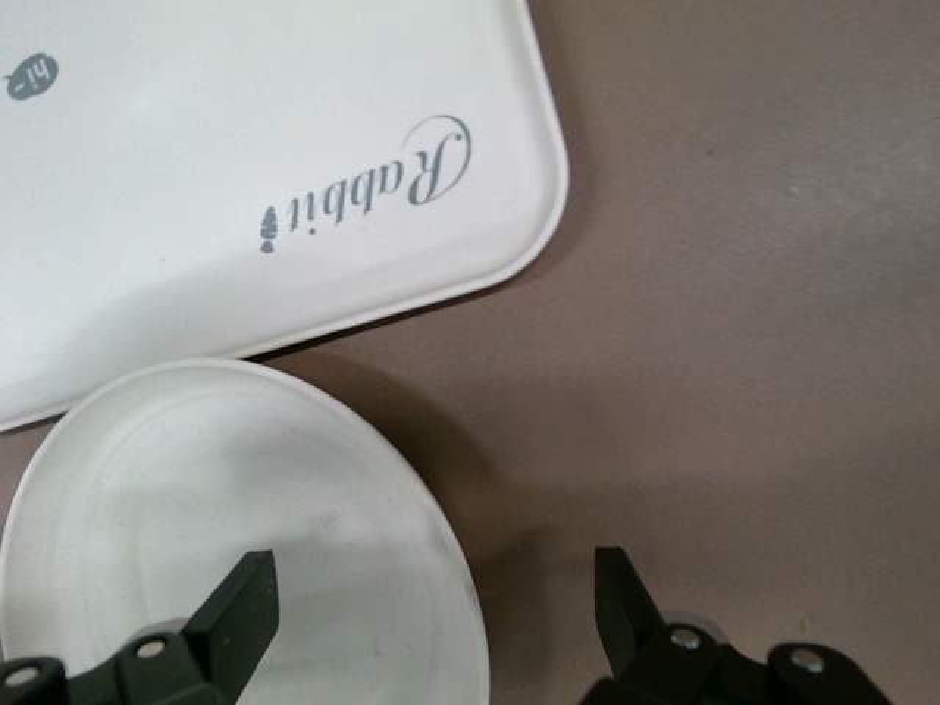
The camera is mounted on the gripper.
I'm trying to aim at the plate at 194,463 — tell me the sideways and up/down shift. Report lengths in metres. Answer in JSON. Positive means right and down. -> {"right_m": -0.097, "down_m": -0.011}
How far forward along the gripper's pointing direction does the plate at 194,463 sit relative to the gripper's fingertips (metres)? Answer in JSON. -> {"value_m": 0.058}
